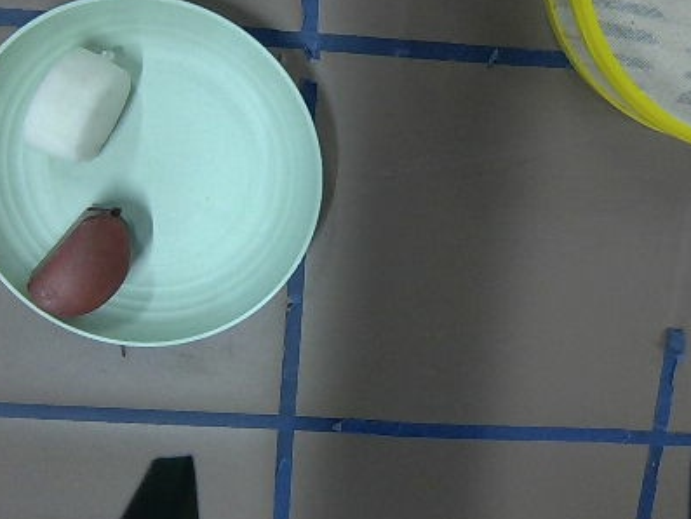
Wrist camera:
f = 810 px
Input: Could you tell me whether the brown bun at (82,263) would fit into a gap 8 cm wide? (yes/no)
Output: yes
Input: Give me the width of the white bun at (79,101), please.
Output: Close to 4.4 cm.
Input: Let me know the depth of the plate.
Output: The camera is 47.5 cm from the plate.
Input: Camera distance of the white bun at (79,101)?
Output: Somewhere near 43.4 cm.
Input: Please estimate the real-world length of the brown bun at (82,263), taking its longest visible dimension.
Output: I'd say 6.1 cm.
